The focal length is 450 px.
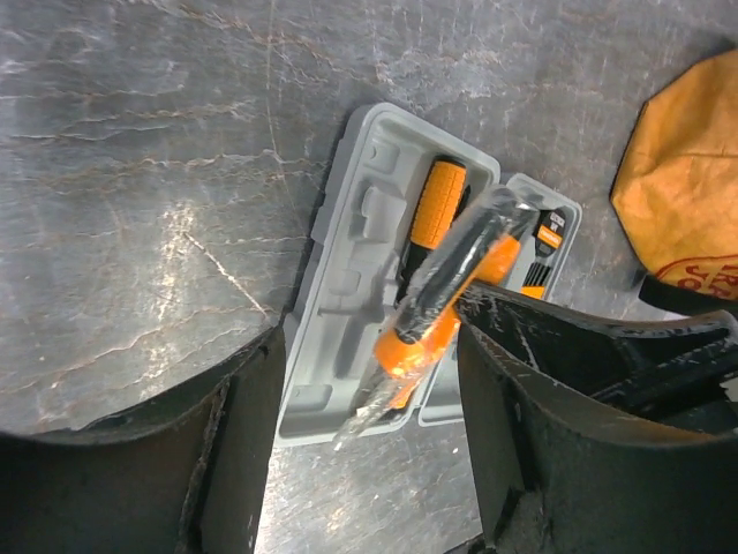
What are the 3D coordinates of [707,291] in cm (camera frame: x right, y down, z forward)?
(38.1, 1.5, 51.4)

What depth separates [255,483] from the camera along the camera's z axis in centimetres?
11.0

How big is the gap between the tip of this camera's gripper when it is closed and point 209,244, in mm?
111

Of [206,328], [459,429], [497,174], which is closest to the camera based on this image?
[206,328]

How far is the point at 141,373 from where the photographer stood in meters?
0.220

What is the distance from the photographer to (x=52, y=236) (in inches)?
7.01

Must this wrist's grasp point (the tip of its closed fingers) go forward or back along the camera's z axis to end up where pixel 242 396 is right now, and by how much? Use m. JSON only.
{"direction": "back", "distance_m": 0.050}

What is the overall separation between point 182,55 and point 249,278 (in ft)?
0.353

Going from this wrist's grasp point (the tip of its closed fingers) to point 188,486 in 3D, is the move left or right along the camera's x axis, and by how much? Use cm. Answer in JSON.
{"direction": "left", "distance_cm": 2.8}

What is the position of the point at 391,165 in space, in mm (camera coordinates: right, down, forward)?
(9, -65, 262)

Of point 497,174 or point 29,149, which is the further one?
point 497,174

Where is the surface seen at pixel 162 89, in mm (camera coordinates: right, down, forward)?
(-88, -77, 184)

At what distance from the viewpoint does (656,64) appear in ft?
1.393

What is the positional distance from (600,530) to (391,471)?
352 millimetres

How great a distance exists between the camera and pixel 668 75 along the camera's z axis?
0.445m

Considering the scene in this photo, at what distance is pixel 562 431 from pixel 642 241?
0.508 metres

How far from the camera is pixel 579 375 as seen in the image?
0.203 meters

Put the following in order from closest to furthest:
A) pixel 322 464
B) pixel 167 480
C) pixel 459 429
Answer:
pixel 167 480
pixel 322 464
pixel 459 429

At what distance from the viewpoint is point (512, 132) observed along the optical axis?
0.329 metres

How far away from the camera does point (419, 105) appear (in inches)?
10.55

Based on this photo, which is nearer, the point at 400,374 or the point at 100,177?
the point at 100,177

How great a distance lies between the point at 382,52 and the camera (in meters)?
0.240

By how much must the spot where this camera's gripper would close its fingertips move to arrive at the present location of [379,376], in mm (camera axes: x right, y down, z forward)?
(4, 30, 79)

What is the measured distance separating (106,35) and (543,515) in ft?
0.672

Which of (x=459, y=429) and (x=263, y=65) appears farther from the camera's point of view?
(x=459, y=429)

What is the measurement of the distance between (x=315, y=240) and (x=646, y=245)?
1.380 feet

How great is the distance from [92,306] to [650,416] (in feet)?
0.782
